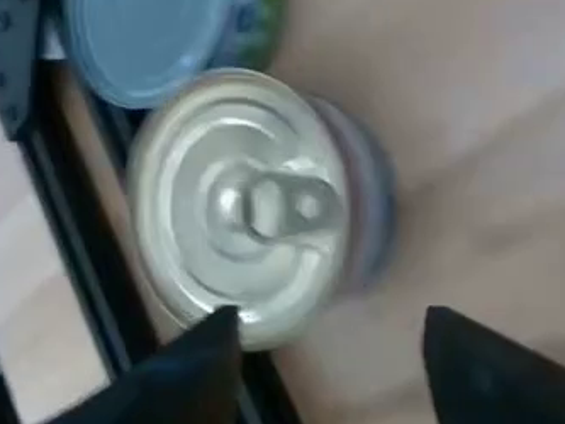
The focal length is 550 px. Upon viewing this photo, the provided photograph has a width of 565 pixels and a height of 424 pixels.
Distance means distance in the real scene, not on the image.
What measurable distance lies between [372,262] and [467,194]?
0.126 ft

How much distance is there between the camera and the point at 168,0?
197mm

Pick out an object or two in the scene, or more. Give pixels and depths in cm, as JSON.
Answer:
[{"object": "gold pull-tab tin", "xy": [234, 202], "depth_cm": 17.4}, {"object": "grey-lidded tin", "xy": [150, 9], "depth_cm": 20.2}]

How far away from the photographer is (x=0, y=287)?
0.326 metres

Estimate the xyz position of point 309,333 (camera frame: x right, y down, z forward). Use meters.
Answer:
(0.010, 0.047, 0.209)

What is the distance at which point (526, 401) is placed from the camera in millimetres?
67

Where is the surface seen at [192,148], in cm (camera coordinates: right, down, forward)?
(-3.0, -2.1, 18.2)

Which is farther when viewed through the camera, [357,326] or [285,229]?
[357,326]

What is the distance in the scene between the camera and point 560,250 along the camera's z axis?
161 millimetres

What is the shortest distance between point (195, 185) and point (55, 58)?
121 millimetres

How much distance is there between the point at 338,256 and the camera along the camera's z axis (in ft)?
0.519

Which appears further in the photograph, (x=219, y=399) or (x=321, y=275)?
(x=321, y=275)

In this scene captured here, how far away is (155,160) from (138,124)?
47mm

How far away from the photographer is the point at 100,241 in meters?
0.258

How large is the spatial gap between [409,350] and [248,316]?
2.30 inches

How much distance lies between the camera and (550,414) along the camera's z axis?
0.210 feet

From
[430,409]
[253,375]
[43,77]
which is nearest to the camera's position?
[430,409]

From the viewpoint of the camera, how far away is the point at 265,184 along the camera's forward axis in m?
0.167
